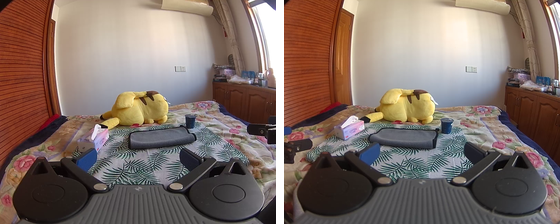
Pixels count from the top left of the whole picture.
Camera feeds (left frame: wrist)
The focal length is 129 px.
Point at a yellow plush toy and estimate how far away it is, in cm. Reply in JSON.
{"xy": [139, 110], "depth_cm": 78.2}
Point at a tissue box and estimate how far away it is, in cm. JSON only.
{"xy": [96, 138], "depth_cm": 47.0}
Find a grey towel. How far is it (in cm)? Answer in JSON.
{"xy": [161, 139], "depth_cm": 51.8}
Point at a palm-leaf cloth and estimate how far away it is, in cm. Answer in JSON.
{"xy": [138, 165], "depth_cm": 38.1}
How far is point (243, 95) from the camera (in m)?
1.072
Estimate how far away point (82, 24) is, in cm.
134.1
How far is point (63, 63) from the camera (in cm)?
149.7
